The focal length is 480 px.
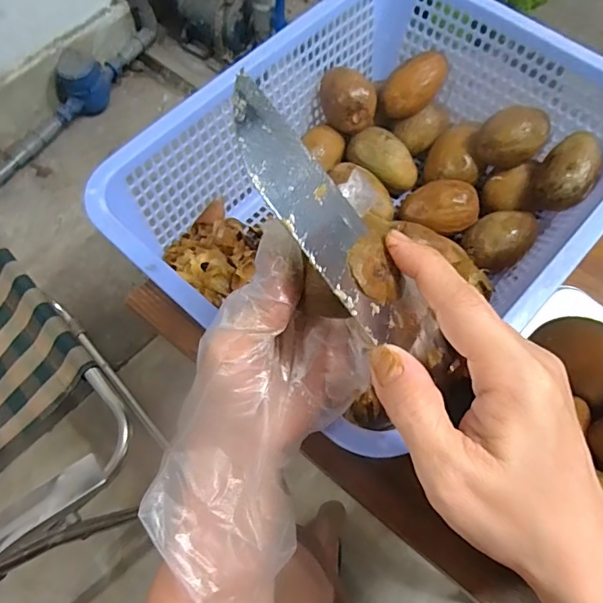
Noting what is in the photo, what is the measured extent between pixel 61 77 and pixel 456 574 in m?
1.234

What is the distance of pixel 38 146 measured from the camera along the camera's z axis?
1.145 meters

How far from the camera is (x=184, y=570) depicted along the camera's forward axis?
218 millimetres

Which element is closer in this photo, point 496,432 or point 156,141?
point 496,432

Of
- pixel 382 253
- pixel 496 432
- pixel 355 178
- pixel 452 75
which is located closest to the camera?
pixel 496 432

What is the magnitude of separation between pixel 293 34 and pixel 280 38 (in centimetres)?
1.4

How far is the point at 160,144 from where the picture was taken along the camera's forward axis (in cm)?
37.8

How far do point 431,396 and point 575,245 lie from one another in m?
0.218

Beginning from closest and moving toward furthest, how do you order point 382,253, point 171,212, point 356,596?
point 382,253
point 171,212
point 356,596

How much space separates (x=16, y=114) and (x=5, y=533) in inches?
42.85

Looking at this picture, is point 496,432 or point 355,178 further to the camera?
point 355,178

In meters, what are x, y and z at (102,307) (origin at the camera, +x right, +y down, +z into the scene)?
(-0.420, 0.021, 0.995)

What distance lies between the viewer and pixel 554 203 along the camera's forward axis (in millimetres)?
430

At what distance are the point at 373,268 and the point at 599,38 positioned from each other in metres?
2.002

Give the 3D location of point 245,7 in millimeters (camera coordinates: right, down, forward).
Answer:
(-124, -617, 1097)

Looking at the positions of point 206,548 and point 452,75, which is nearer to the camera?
point 206,548

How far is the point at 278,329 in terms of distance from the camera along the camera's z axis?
0.215m

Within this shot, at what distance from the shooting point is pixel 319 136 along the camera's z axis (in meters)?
0.475

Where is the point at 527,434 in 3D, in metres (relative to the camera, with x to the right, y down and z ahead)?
(0.077, 0.047, 0.162)

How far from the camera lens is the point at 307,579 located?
0.328 metres

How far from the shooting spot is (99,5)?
1160 millimetres

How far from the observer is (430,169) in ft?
1.554

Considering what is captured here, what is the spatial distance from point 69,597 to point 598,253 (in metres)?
0.878
